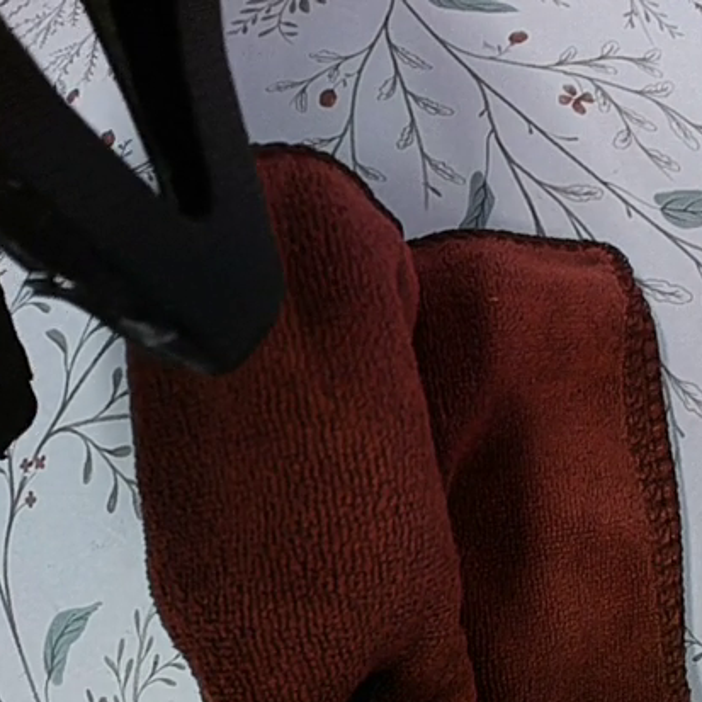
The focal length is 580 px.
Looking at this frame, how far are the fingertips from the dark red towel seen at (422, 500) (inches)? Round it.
2

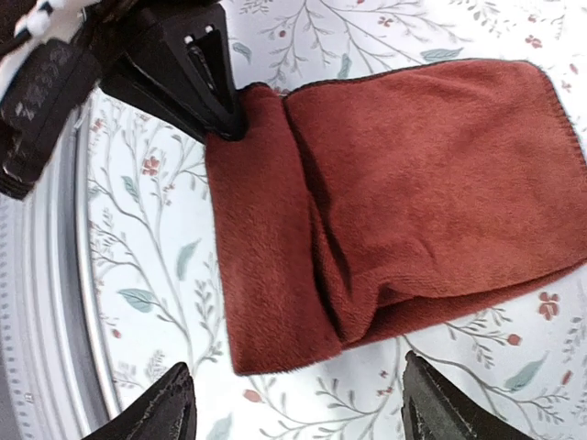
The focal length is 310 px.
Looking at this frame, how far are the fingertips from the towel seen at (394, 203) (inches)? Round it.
4

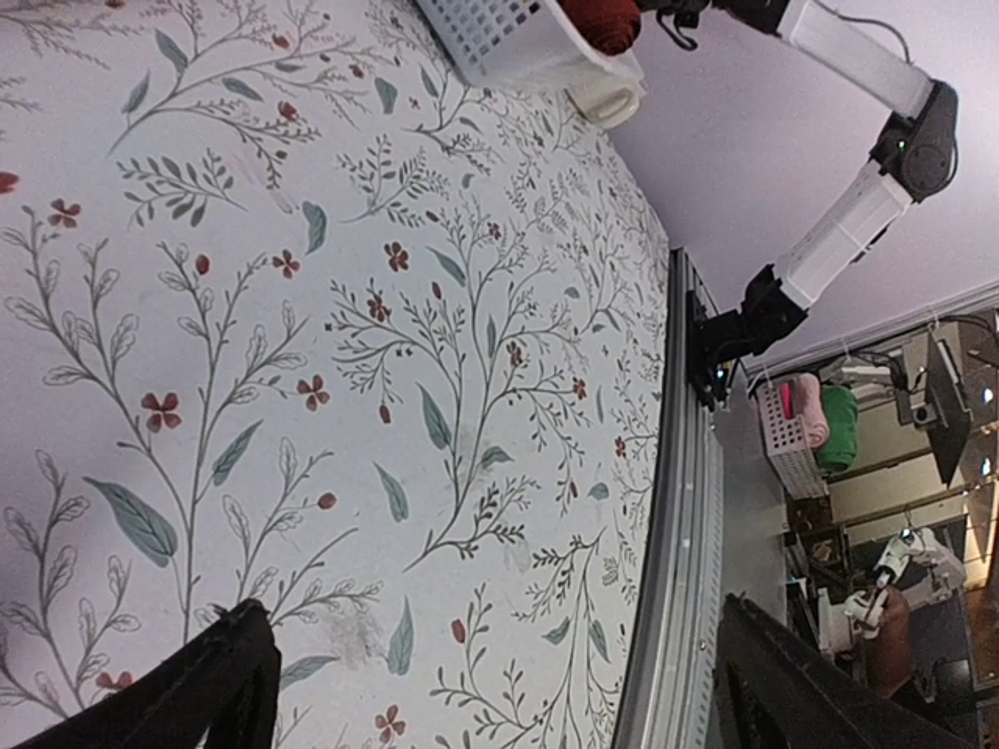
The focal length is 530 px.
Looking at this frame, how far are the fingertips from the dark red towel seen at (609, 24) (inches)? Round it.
16

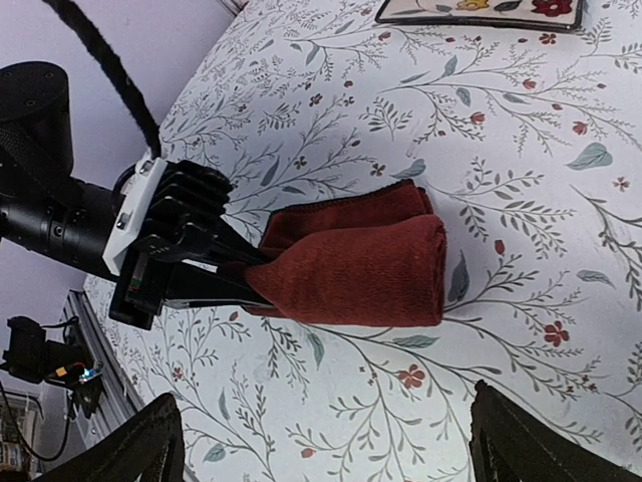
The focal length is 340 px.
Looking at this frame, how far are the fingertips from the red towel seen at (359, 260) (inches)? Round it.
4

